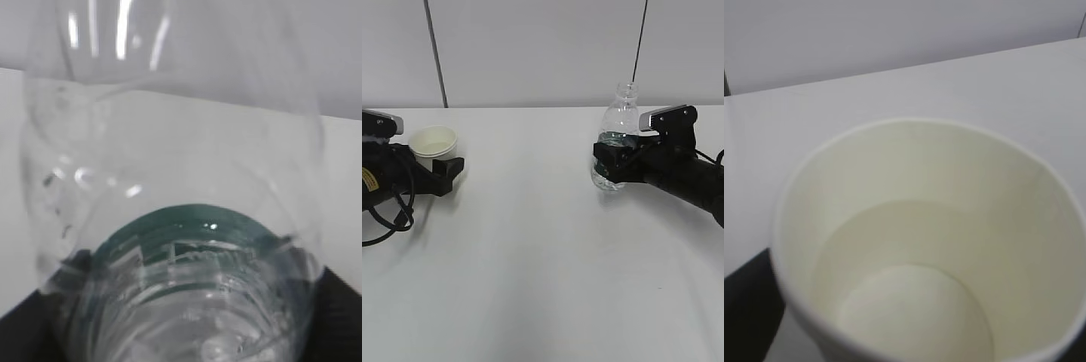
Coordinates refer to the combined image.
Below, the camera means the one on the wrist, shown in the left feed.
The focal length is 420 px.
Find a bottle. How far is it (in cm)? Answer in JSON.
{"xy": [176, 164], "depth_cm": 31.5}
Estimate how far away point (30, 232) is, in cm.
25.9
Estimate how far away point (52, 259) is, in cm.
23.9
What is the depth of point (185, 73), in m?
0.40
